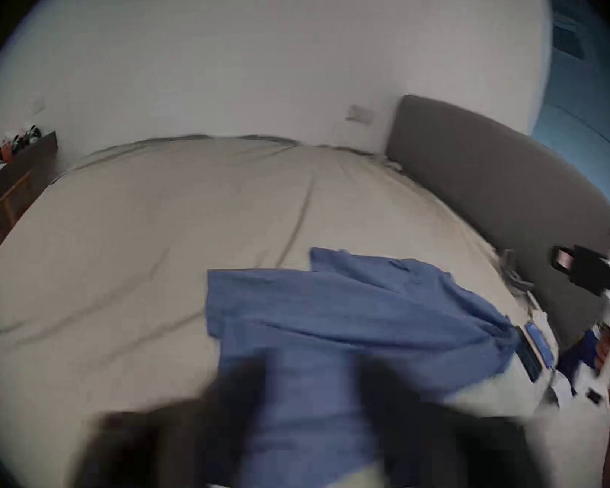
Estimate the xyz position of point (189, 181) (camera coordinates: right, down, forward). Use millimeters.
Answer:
(-352, -196, 572)

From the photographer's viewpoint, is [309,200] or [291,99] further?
[291,99]

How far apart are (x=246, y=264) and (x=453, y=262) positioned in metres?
0.542

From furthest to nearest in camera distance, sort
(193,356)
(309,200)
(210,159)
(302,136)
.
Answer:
(302,136)
(210,159)
(309,200)
(193,356)

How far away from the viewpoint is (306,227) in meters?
0.483

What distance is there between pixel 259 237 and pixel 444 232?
2.008ft

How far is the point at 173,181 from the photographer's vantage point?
55.9 cm

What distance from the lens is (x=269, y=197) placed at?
56.4 centimetres

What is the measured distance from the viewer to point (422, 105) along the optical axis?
93.2 centimetres

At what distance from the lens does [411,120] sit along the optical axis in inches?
40.95

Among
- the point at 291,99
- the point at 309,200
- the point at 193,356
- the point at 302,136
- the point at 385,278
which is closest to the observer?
the point at 193,356

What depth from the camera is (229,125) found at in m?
1.020

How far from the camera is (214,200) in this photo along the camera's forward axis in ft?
1.656

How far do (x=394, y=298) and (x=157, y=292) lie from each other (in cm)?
39.1

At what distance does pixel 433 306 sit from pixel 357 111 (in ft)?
4.035

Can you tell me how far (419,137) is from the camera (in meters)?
1.004

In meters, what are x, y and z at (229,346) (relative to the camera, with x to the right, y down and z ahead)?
(-0.097, 0.128, 0.237)

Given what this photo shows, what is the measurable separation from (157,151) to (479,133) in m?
1.431

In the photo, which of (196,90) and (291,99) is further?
(291,99)

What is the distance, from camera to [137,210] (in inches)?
16.67

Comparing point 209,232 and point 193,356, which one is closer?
point 193,356

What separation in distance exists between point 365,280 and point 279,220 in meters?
0.236

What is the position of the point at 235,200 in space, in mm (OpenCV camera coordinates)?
(-179, -115, 524)
